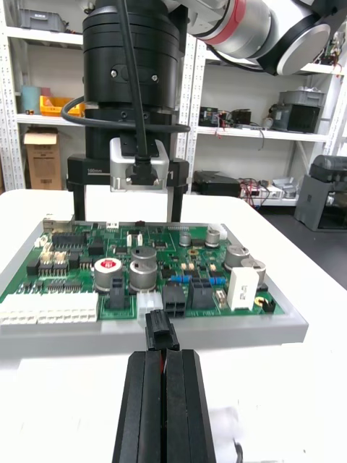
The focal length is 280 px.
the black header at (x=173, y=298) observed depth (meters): 0.16
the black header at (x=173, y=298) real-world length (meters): 0.02
